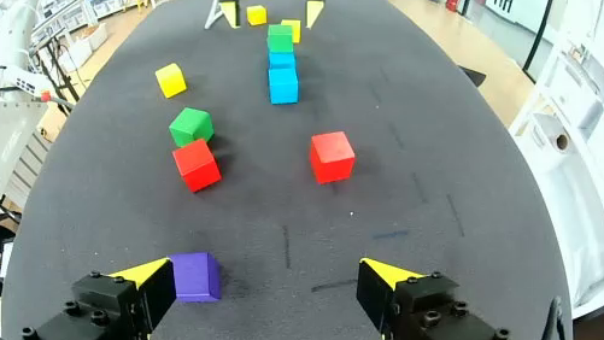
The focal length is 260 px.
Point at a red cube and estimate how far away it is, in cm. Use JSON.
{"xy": [333, 158], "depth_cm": 19.9}
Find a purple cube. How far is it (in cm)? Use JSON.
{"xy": [197, 269], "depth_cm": 15.1}
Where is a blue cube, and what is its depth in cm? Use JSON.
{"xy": [282, 80], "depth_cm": 26.5}
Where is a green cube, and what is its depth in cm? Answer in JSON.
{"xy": [191, 127], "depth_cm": 22.8}
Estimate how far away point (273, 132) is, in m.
0.259
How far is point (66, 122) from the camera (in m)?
0.303
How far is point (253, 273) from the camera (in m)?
0.179
